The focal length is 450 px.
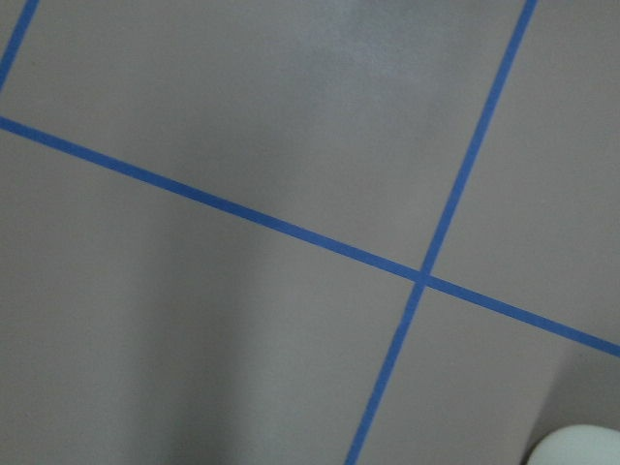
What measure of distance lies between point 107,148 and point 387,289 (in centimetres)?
26.9

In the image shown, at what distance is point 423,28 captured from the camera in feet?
1.283

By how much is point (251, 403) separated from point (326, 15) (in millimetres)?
344

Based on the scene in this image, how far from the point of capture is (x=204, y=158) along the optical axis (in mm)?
383

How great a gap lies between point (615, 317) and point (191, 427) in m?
0.394

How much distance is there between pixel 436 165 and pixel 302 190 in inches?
4.73

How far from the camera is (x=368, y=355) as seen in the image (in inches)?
15.57

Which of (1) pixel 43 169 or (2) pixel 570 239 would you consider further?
(2) pixel 570 239

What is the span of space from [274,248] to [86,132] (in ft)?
0.611

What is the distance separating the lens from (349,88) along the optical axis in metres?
0.389

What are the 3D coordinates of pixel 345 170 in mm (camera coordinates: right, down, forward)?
(31, -52, 390)

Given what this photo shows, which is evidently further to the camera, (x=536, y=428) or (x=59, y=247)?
(x=536, y=428)

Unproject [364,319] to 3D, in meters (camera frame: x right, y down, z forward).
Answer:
(0.048, 0.078, 0.394)

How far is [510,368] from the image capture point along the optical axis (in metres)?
0.403

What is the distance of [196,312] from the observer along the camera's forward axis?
0.385 metres

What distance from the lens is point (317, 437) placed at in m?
0.395

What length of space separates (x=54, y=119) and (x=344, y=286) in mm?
283

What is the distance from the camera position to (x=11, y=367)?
377 mm

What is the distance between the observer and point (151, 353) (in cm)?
38.4

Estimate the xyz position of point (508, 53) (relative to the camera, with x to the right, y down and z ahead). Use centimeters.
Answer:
(17.6, -15.7, 39.6)
